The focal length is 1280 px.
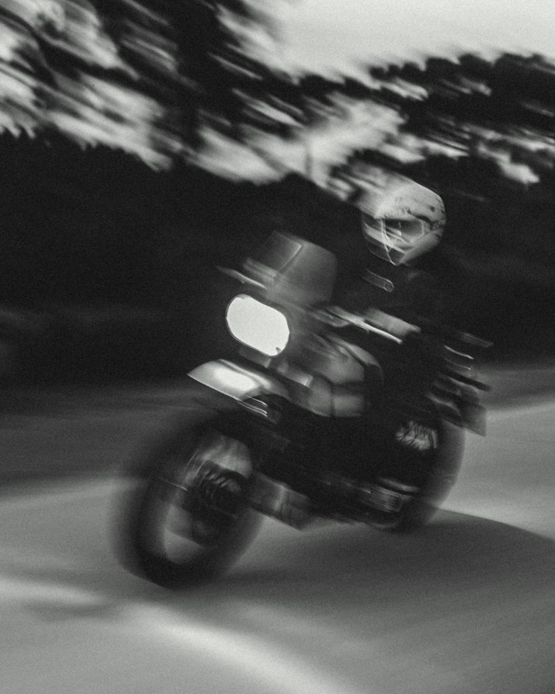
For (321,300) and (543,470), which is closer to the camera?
(321,300)

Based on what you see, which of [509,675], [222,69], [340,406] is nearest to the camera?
[509,675]

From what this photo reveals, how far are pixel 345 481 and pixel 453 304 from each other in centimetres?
95

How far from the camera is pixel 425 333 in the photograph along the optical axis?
16.7 feet

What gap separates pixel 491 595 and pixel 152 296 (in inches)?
297

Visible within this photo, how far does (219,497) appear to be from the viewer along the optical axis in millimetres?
4407

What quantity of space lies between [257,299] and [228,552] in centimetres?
97

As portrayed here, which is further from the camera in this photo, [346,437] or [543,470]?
[543,470]

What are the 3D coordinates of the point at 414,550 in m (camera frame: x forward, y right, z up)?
(5.43, 0.58, -0.86)

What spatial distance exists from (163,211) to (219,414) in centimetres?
820

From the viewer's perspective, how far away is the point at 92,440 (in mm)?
7721

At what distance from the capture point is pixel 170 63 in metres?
12.1

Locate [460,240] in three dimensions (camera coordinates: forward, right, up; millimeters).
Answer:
(19161, 2752, 1606)

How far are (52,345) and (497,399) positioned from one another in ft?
12.3

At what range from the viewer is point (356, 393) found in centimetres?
474

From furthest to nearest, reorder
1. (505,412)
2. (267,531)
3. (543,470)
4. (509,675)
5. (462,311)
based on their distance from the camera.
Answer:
(462,311)
(505,412)
(543,470)
(267,531)
(509,675)

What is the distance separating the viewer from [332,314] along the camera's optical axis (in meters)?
4.56

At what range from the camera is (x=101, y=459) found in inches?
282

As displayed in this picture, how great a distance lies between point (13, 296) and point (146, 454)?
6862mm

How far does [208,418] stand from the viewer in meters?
4.40

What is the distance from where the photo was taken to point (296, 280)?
4404 mm

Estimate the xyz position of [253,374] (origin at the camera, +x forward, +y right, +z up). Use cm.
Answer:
(446, -8, -10)

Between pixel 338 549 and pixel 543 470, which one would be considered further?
pixel 543 470
